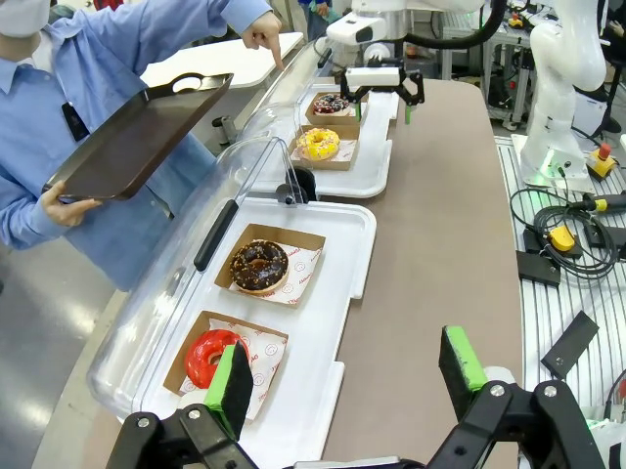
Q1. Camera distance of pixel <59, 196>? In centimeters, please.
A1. about 43.4 cm

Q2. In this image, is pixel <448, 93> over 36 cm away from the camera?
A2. yes

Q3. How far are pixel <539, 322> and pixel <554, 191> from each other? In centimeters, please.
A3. about 40.1 cm

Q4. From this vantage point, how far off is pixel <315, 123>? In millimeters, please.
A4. about 826 mm

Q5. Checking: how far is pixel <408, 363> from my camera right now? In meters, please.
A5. about 0.440 m

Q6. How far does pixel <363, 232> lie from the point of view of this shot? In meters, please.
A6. about 0.574 m

